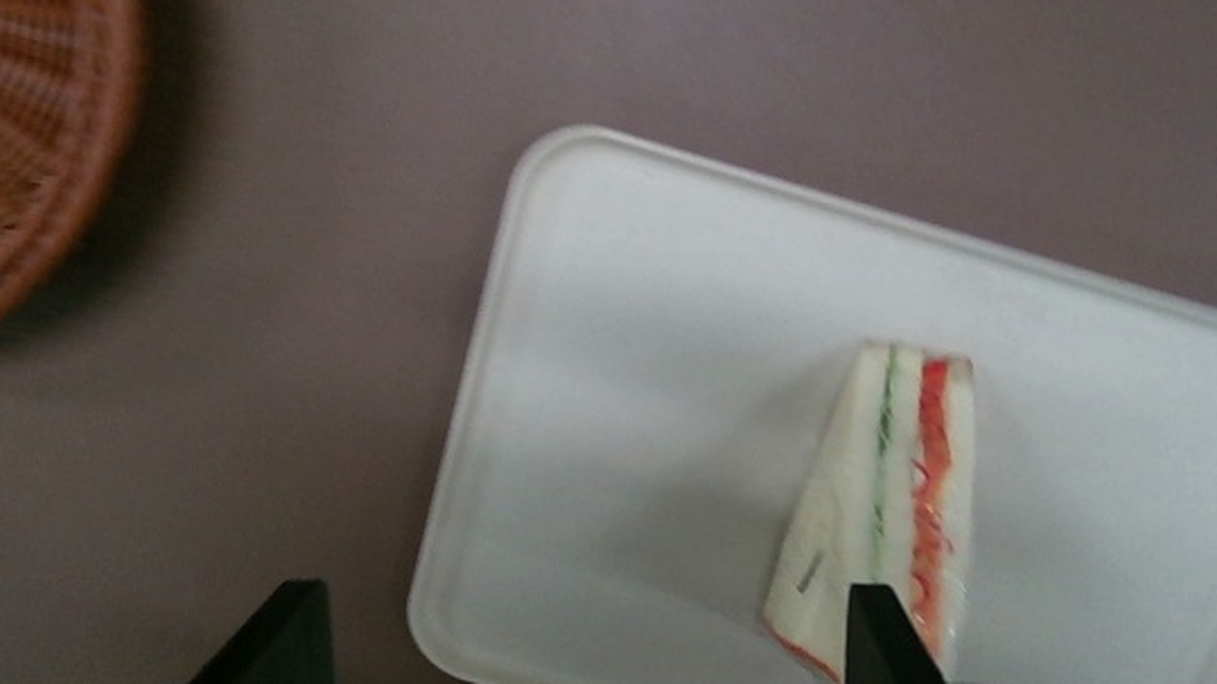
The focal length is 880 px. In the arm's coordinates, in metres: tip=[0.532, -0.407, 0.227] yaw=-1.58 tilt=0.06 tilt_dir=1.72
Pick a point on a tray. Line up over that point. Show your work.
Tray: at (678, 312)
Where the gripper would land: (662, 344)
Error right in the image ≈ 0.008 m
Error up in the image ≈ 0.015 m
Image right, in the arm's axes = (cos(yaw), sin(yaw)) = (cos(-1.58), sin(-1.58)) = (-0.009, -1.000)
Image up, in the arm's axes = (-sin(yaw), cos(yaw)) = (1.000, -0.009)
Move = error right × image right + error up × image up = 0.008 × (-0.009, -1.000) + 0.015 × (1.000, -0.009) = (0.015, -0.008) m
Target = tip + move = (0.532, -0.407) + (0.015, -0.008) = (0.547, -0.415) m
Length of the move = √(0.015² + (-0.008)²) = 0.017 m
Lined up before the move (within 0.02 m)? 0.017 < 0.02, so yes
